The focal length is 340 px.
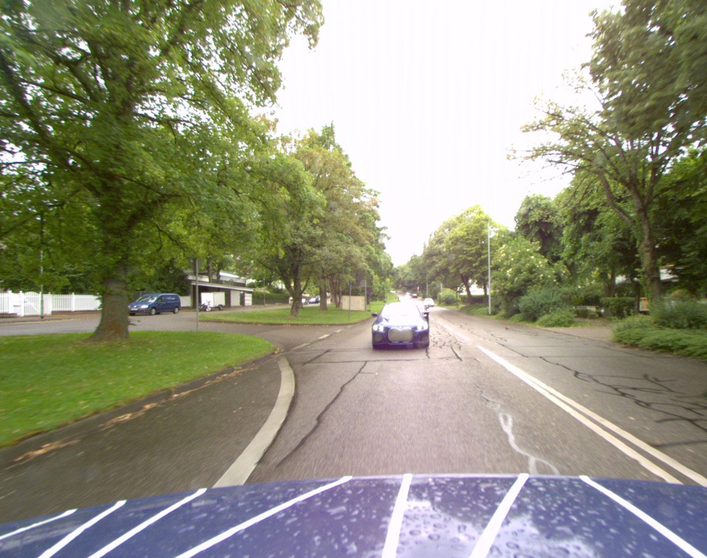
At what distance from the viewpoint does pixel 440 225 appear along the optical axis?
42.3 metres

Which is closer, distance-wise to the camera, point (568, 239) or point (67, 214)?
point (67, 214)

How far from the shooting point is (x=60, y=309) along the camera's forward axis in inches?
1158

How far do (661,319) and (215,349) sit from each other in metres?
14.0

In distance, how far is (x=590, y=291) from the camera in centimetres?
3121

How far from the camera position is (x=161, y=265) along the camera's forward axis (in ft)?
50.3

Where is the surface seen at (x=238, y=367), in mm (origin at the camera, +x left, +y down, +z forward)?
(2750, 2222, 9025)

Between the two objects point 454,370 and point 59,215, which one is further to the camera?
point 59,215

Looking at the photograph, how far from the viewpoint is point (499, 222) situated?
35.2 metres

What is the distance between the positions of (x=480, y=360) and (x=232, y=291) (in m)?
52.0

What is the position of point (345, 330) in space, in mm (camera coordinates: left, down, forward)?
(242, 2902, 19168)

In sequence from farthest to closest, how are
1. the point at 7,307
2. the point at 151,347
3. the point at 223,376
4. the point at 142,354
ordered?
the point at 7,307 → the point at 151,347 → the point at 142,354 → the point at 223,376

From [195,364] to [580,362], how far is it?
31.1ft

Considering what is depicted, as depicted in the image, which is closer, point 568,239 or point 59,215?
point 59,215

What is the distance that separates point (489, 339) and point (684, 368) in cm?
618

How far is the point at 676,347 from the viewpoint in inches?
304

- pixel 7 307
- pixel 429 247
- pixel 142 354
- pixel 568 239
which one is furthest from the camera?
pixel 429 247

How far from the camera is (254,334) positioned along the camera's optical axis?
1674cm

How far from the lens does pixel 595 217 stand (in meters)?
20.6

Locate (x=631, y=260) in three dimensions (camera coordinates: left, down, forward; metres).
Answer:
(-15.25, -1.07, 16.60)

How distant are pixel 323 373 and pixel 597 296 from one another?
38.9m

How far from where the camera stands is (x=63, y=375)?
7.68 metres

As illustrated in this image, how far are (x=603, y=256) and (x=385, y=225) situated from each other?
23.3 metres
